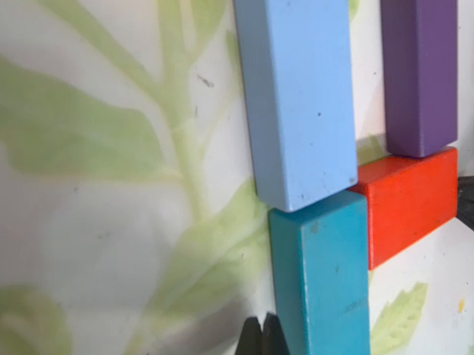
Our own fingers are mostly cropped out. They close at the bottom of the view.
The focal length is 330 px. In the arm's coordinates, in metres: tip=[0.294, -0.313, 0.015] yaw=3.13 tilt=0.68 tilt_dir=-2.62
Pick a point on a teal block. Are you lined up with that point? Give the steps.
Teal block: at (325, 324)
Going straight down, the gripper lands at: (249, 320)
Gap right in the image ≈ 0.019 m
Gap up in the image ≈ -0.002 m
Image right, in the arm's axes = (cos(yaw), sin(yaw)) = (cos(3.13), sin(3.13)) = (-1.000, 0.012)
Image up, in the arm's axes = (-sin(yaw), cos(yaw)) = (-0.012, -1.000)
Move = gap right × image right + gap up × image up = 0.019 × (-1.000, 0.012) + (-0.002) × (-0.012, -1.000) = (-0.019, 0.002) m
Target = tip + move = (0.294, -0.313) + (-0.019, 0.002) = (0.275, -0.311) m
Length of the move = √((-0.019)² + 0.002²) = 0.019 m
Lined up (within 0.02 m)? 0.019 < 0.02, so yes
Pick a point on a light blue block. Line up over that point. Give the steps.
Light blue block: at (296, 78)
Going straight down, the gripper lands at: (249, 320)
Gap right in the image ≈ 0.007 m
Gap up in the image ≈ 0.068 m
Image right, in the arm's axes = (cos(yaw), sin(yaw)) = (cos(3.13), sin(3.13)) = (-1.000, 0.012)
Image up, in the arm's axes = (-sin(yaw), cos(yaw)) = (-0.012, -1.000)
Move = gap right × image right + gap up × image up = 0.007 × (-1.000, 0.012) + 0.068 × (-0.012, -1.000) = (-0.008, -0.068) m
Target = tip + move = (0.294, -0.313) + (-0.008, -0.068) = (0.286, -0.381) m
Length of the move = √((-0.008)² + (-0.068)²) = 0.068 m
Lined up before the move (within 0.02 m)? 0.068 ≥ 0.02, so no
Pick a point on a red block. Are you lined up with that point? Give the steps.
Red block: at (406, 206)
Going straight down, the gripper lands at: (249, 320)
Gap right in the image ≈ 0.060 m
Gap up in the image ≈ 0.026 m
Image right, in the arm's axes = (cos(yaw), sin(yaw)) = (cos(3.13), sin(3.13)) = (-1.000, 0.012)
Image up, in the arm's axes = (-sin(yaw), cos(yaw)) = (-0.012, -1.000)
Move = gap right × image right + gap up × image up = 0.060 × (-1.000, 0.012) + 0.026 × (-0.012, -1.000) = (-0.060, -0.025) m
Target = tip + move = (0.294, -0.313) + (-0.060, -0.025) = (0.234, -0.338) m
Length of the move = √((-0.060)² + (-0.025)²) = 0.065 m
Lined up (within 0.02 m)? 0.065 ≥ 0.02, so no
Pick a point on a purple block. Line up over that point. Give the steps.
Purple block: at (419, 63)
Going straight down, the gripper lands at: (249, 320)
Gap right in the image ≈ 0.064 m
Gap up in the image ≈ 0.075 m
Image right, in the arm's axes = (cos(yaw), sin(yaw)) = (cos(3.13), sin(3.13)) = (-1.000, 0.012)
Image up, in the arm's axes = (-sin(yaw), cos(yaw)) = (-0.012, -1.000)
Move = gap right × image right + gap up × image up = 0.064 × (-1.000, 0.012) + 0.075 × (-0.012, -1.000) = (-0.065, -0.074) m
Target = tip + move = (0.294, -0.313) + (-0.065, -0.074) = (0.229, -0.387) m
Length of the move = √((-0.065)² + (-0.074)²) = 0.098 m
Lined up before the move (within 0.02 m)? 0.098 ≥ 0.02, so no
